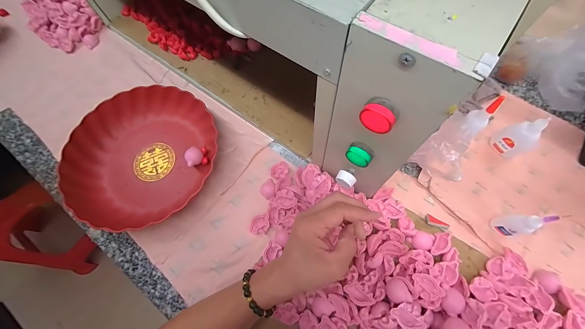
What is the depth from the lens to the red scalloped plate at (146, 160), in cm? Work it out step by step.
Edges: (61, 154), (216, 154)
Actual span parallel to the image plane ≈ 25.5 cm
Span in pixels = 216 - 61 = 155 px
Focal length ≈ 250 px
Depth = focal length · actual span / span in pixels = 250 · 25.5 / 155 = 41.1 cm
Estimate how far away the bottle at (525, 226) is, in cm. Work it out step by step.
Edges: (495, 217), (567, 217)
Actual span parallel to the image plane ≈ 9.4 cm
Span in pixels = 567 - 495 = 72 px
Depth = focal length · actual span / span in pixels = 250 · 9.4 / 72 = 32.6 cm
